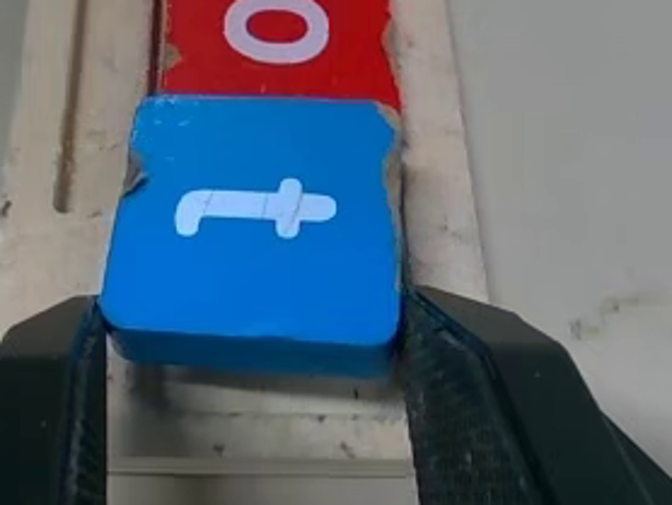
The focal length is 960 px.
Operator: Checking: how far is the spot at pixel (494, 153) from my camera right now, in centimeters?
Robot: It's roughly 12.9 centimeters from the lens.
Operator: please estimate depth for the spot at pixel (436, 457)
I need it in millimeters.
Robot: That's 89 millimeters.
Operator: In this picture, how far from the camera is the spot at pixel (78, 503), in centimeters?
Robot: The spot at pixel (78, 503) sits about 6.6 centimeters away.
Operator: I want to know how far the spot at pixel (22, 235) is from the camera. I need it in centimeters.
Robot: That's 11.5 centimeters.
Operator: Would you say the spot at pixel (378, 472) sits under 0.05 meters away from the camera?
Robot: No.
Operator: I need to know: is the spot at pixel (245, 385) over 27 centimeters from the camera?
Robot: No.
